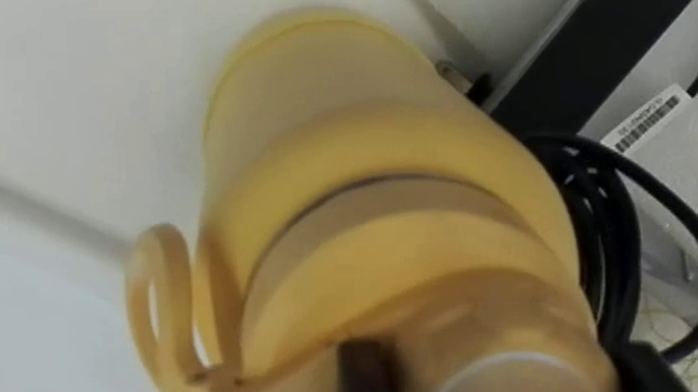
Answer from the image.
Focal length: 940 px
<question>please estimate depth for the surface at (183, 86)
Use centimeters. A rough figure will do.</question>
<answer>38 cm.</answer>
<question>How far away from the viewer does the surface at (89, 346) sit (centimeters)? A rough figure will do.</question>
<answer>40 cm.</answer>
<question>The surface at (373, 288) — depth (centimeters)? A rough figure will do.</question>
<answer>18 cm.</answer>
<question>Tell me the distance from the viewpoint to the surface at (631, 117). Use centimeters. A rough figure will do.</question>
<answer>38 cm.</answer>
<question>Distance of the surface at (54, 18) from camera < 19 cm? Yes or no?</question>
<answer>No.</answer>
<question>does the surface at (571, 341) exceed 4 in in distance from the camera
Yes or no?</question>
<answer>Yes.</answer>
